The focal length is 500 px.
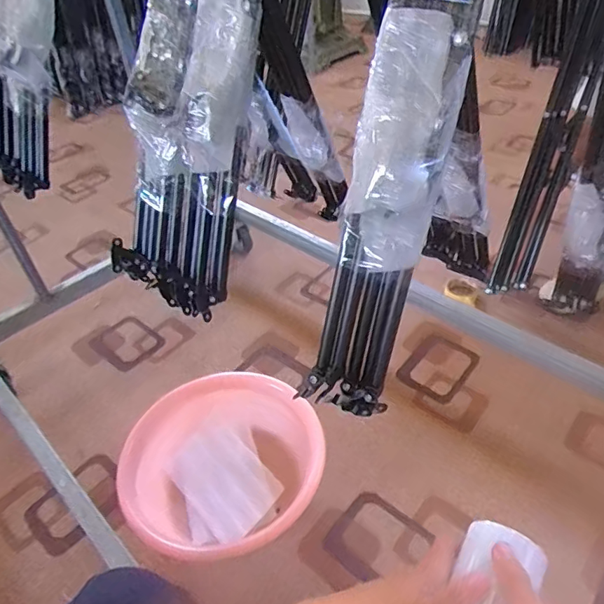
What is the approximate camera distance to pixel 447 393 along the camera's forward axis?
1.112 meters

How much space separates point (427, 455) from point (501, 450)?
146mm

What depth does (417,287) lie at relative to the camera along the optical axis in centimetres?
123.9

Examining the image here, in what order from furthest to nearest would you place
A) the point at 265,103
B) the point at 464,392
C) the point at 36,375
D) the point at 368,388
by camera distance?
the point at 36,375
the point at 464,392
the point at 265,103
the point at 368,388

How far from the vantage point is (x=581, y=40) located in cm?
56.8

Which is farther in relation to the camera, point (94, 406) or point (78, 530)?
point (94, 406)

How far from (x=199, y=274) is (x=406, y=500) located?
709mm

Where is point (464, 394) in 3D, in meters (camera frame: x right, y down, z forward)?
(0.363, 0.205, 1.105)

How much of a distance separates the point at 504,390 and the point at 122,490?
0.812 meters

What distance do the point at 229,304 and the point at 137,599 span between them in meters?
0.998

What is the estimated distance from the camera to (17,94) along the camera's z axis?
637 mm

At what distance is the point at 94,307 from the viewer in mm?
1311

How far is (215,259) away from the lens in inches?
17.46

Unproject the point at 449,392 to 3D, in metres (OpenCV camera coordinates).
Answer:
(0.331, 0.202, 1.114)

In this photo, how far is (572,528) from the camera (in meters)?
0.858

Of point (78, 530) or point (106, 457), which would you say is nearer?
point (78, 530)

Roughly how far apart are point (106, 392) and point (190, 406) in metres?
0.289

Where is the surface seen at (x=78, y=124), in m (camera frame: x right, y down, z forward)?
(-0.944, -0.749, 2.094)

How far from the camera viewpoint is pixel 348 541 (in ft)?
2.893

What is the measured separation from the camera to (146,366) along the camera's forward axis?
1.246 m

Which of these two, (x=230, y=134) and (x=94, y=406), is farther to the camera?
(x=94, y=406)

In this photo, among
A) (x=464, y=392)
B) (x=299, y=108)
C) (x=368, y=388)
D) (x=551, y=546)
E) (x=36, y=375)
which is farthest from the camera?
(x=36, y=375)

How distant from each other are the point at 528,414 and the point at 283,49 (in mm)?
869
